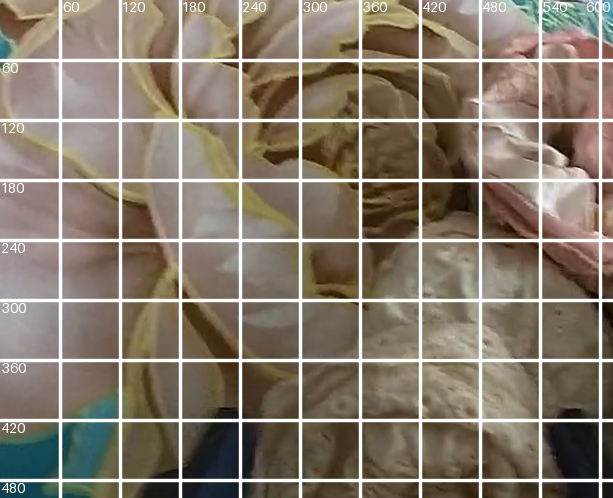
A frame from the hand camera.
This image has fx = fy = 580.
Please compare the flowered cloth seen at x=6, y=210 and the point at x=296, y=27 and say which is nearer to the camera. flowered cloth seen at x=6, y=210
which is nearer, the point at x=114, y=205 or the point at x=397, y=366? point at x=397, y=366
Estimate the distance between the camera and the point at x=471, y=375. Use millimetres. 92
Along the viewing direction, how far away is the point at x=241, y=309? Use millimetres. 131
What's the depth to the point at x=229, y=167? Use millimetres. 150
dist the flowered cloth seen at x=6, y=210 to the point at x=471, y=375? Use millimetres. 115
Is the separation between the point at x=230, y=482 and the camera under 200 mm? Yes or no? yes
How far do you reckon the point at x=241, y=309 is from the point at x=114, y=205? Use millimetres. 42
